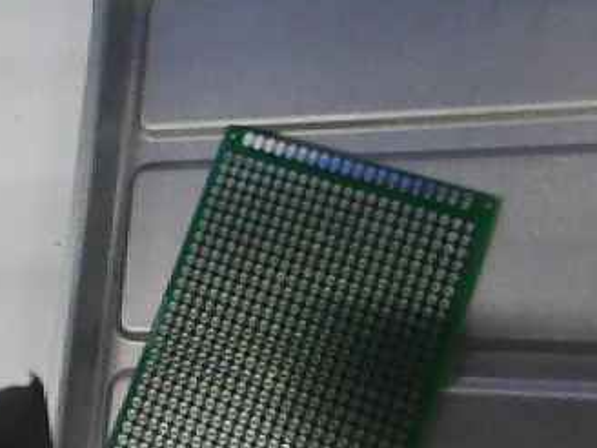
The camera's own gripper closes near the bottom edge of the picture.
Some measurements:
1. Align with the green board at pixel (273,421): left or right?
Left.
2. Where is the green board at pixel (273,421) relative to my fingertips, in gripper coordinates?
Left by 11 mm, down by 33 mm, forward by 52 mm.
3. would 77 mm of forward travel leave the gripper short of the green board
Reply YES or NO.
NO.
